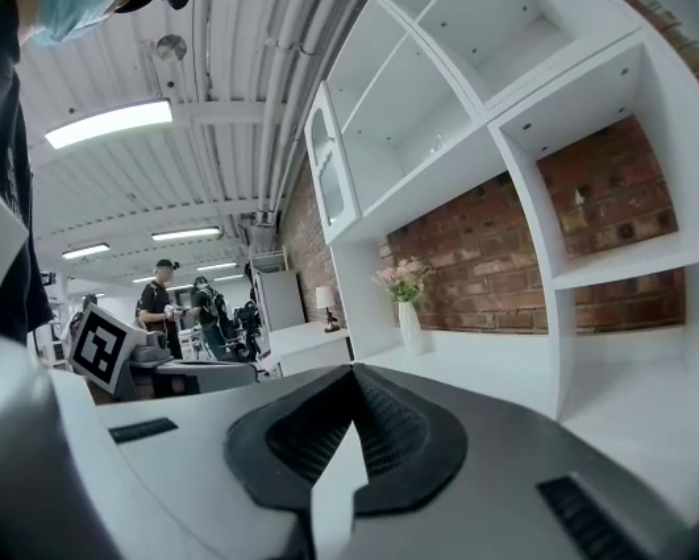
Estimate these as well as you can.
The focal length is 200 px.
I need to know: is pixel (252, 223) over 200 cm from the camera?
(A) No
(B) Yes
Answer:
(B)
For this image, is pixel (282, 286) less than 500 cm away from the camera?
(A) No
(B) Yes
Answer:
(B)
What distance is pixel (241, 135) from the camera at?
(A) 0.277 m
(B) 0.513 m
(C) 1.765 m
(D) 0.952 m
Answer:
(C)
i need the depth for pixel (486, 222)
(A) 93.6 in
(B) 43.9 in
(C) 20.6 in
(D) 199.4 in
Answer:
(C)
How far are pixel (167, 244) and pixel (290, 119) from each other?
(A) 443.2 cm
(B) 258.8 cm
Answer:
(A)
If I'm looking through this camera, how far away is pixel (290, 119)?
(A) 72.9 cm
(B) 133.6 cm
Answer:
(B)
